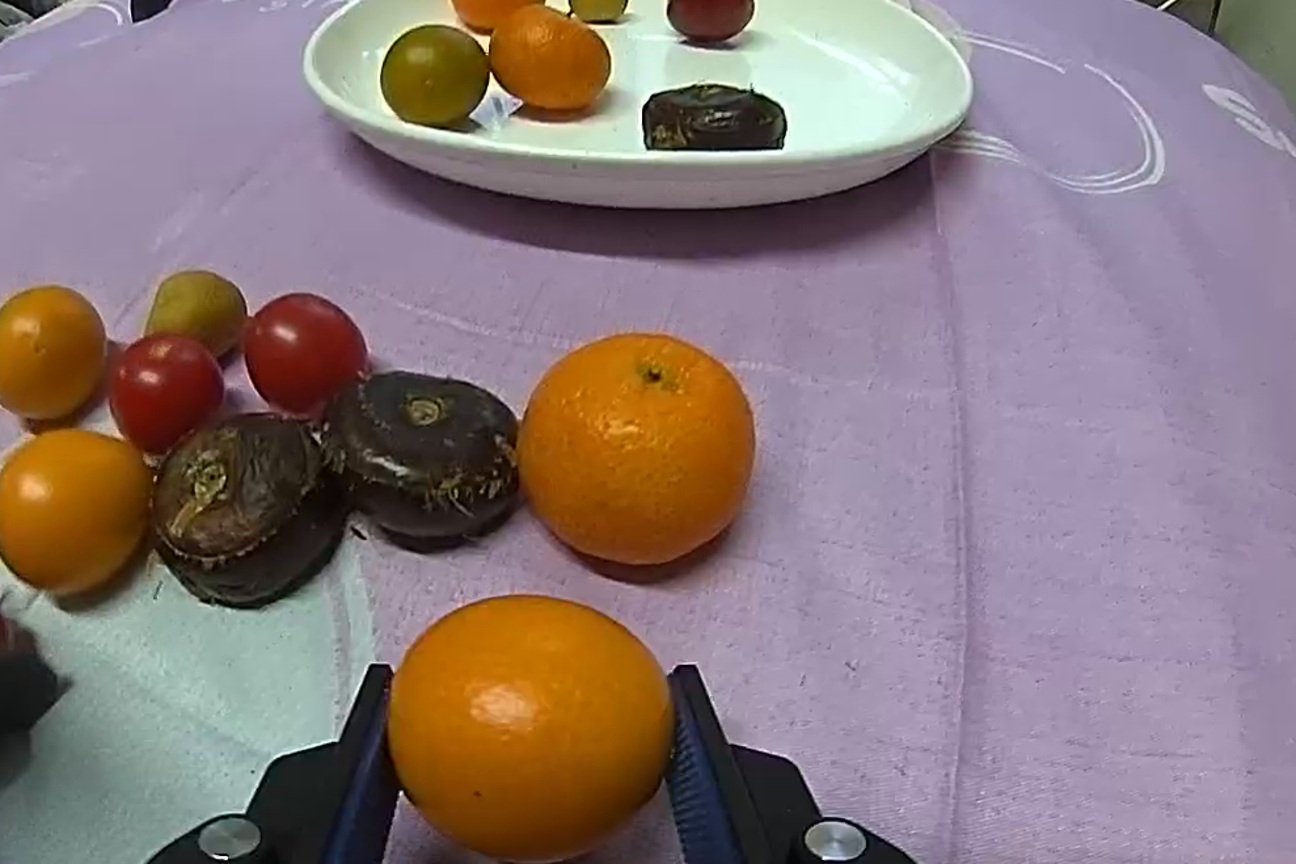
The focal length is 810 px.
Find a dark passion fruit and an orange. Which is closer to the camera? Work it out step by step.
Dark passion fruit: pixel (250, 509), depth ~ 15.1 cm
Orange: pixel (527, 711), depth ~ 9.7 cm
Compare the depths: 9.7 < 15.1
Closer to the camera: orange
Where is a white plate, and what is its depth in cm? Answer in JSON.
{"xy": [869, 83], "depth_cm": 28.1}
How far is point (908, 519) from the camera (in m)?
0.16
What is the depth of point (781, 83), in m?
0.29
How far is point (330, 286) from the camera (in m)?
0.22
